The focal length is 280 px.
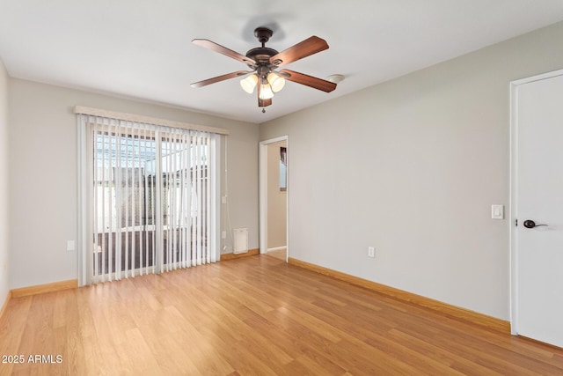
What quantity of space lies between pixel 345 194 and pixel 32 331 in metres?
3.55

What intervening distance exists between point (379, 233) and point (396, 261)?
0.36 meters

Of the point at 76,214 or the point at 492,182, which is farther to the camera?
the point at 76,214

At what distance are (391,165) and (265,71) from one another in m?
1.90

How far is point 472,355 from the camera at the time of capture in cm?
207

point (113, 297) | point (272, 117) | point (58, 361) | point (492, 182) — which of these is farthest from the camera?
point (272, 117)

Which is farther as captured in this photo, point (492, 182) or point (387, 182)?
point (387, 182)

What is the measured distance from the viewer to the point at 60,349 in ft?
7.00

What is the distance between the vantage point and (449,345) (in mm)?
2195

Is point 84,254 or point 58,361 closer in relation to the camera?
point 58,361

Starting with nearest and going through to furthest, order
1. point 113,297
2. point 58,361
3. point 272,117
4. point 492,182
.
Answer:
point 58,361 < point 492,182 < point 113,297 < point 272,117

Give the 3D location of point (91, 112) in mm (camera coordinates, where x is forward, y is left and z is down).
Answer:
(3525, 2437, -968)

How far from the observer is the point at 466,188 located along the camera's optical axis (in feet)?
8.66

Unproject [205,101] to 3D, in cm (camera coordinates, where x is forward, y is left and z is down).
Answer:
(403, 111, -126)

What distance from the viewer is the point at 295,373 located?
72.9 inches

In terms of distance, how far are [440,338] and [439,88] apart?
7.76 ft

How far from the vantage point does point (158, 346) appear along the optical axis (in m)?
2.17

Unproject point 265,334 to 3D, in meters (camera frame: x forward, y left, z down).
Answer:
(2.36, 0.14, 1.25)

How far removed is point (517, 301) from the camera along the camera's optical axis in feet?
7.61

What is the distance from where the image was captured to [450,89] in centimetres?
276

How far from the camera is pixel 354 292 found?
132 inches

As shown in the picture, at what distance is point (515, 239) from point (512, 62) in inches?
59.8

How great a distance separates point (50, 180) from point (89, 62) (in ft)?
5.23
